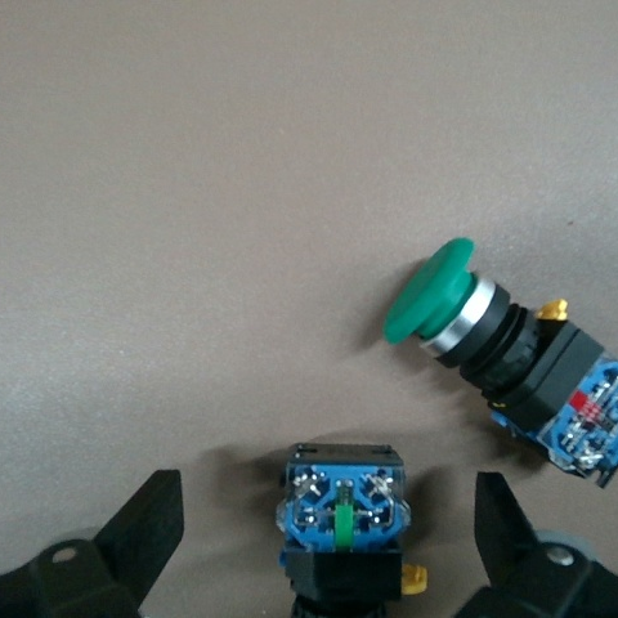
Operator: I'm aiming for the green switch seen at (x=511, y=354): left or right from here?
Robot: Right.
